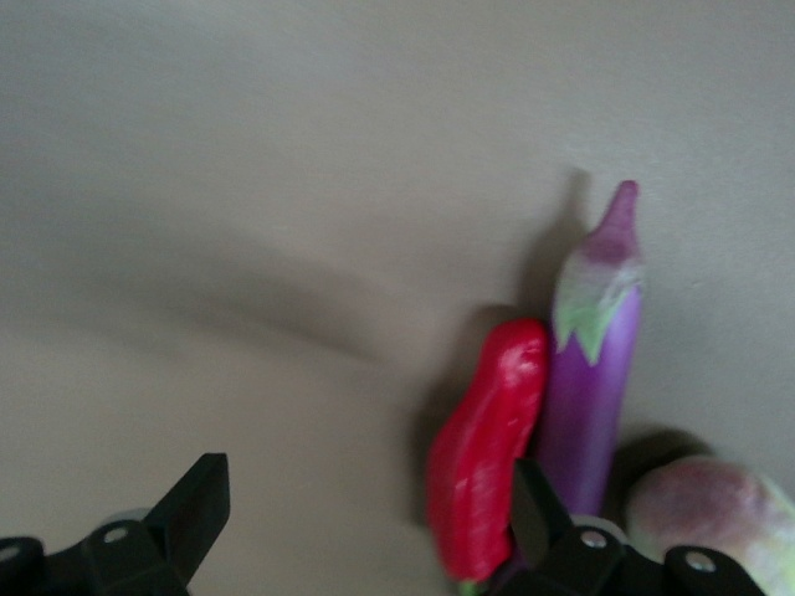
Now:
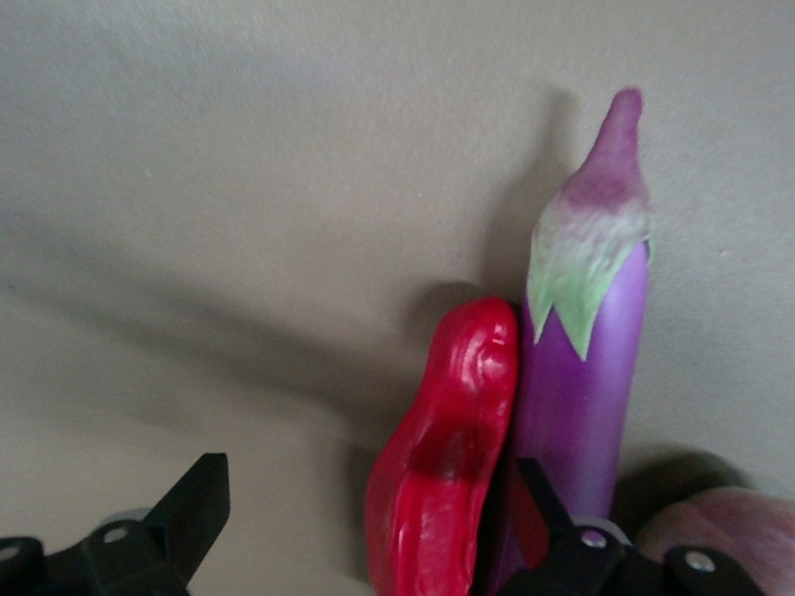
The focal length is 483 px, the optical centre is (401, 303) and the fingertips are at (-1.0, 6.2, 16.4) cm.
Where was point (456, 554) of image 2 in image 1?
[500, 499]
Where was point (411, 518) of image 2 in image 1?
[466, 475]
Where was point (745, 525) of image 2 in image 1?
[705, 481]
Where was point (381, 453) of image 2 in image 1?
[443, 428]
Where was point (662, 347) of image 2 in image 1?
[651, 351]
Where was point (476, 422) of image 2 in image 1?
[515, 408]
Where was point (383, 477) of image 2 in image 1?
[443, 446]
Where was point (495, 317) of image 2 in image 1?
[529, 333]
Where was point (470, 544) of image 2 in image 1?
[508, 494]
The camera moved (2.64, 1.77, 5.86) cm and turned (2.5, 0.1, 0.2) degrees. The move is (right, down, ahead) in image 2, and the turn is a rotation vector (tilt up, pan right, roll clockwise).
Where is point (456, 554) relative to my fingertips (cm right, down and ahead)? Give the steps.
Match in image 1: (500, 499)
Lens distortion: small
With the camera's turn undone = (500, 499) rotated by (-2.5, -0.1, -0.2) degrees = (502, 524)
Shift in x = 502 - 456 = 46 px
Pixels from centre = 502 - 401 = 101 px
Depth = (focal length * move right - pixels from centre * move ahead) / shift = (483 * 2.64 - 101 * 5.86) / 46 = (1275.12 - 591.86) / 46 = 683.26 / 46 = 14.9 cm
Right of the camera = (x - centre x) * depth / focal length = (456 - 401) * 14.9 / 483 = 1.7 cm
Down from the camera = (y - centre y) * depth / focal length = (554 - 303) * 14.9 / 483 = 7.7 cm
From the fingertips = (right, down, depth) - fingertips = (1.7, 7.7, 14.9) - (-1.0, 6.2, 16.4) = (2.7, 1.5, -1.5) cm
Between the fingers? maybe
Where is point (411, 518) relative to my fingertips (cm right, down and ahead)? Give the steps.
Match in image 1: (466, 475)
Lens distortion: small
With the camera's turn undone = (466, 475) rotated by (-2.5, -0.1, -0.2) degrees = (467, 499)
Shift in x = 467 - 411 = 56 px
Pixels from centre = 467 - 401 = 66 px
Depth = (focal length * move right - pixels from centre * move ahead) / shift = (483 * 2.64 - 66 * 5.86) / 56 = (1275.12 - 386.76) / 56 = 888.36 / 56 = 15.9 cm
Right of the camera = (x - centre x) * depth / focal length = (411 - 401) * 15.9 / 483 = 0.3 cm
Down from the camera = (y - centre y) * depth / focal length = (518 - 303) * 15.9 / 483 = 7.1 cm
From the fingertips = (right, down, depth) - fingertips = (0.3, 7.1, 15.9) - (-1.0, 6.2, 16.4) = (1.3, 0.9, -0.5) cm
Between the fingers? yes
